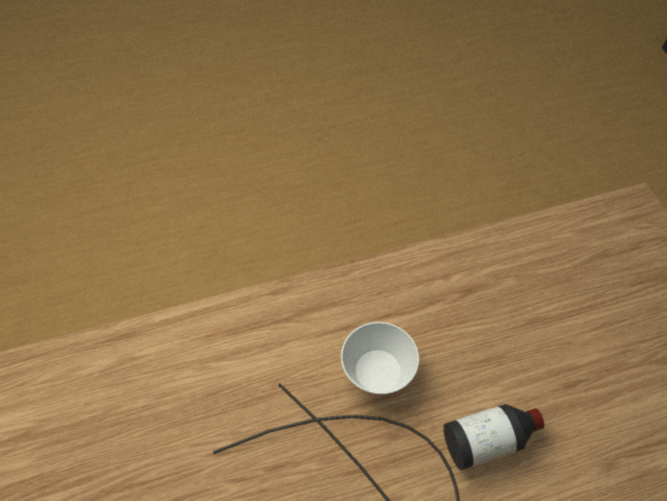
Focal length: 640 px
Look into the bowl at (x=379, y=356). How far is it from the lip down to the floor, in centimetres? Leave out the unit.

5.2

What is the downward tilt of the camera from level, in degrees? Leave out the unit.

56

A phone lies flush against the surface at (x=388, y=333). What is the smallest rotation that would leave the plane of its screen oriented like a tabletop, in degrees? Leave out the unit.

69

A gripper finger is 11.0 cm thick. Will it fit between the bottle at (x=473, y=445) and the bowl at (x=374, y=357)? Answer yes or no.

no

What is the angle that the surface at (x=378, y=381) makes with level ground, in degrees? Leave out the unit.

0

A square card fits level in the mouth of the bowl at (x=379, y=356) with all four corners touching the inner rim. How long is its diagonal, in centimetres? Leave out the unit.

11.1

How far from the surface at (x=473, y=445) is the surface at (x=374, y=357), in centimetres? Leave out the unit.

20.6

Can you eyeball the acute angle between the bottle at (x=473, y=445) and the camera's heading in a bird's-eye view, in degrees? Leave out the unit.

73

